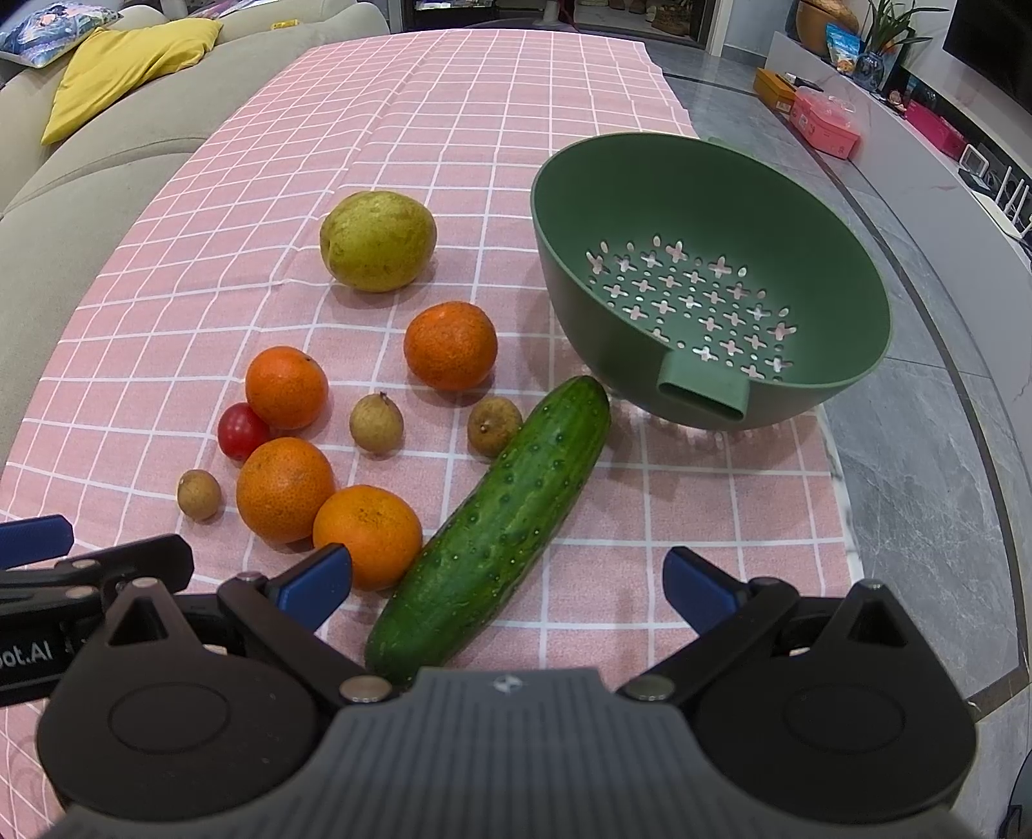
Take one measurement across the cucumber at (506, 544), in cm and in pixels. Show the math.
True size ≈ 3.7 cm
Edge pixels: (458, 507), (533, 565)
Size in pixels = √((533 − 458)² + (565 − 507)²) = 95 px
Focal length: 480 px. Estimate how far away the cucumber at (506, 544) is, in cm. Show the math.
Depth = focal length × true size ÷ size in pixels = 480 × 3.7 ÷ 95 = 18.7 cm
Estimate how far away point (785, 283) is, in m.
0.264
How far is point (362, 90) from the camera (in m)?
0.465
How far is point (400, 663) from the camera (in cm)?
15.5
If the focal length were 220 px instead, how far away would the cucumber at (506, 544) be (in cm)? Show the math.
Depth = focal length × true size ÷ size in pixels = 220 × 3.7 ÷ 95 = 8.6 cm
